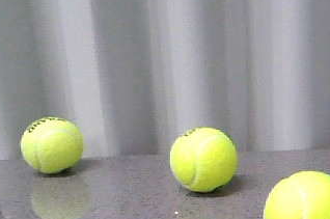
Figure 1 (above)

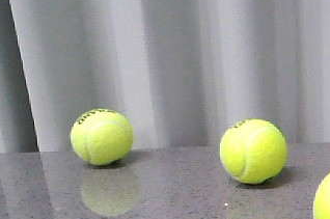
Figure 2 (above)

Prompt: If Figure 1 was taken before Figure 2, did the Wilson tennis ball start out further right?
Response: no

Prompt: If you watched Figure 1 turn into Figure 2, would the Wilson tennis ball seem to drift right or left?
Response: right

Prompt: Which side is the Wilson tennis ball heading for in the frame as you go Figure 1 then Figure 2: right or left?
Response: right

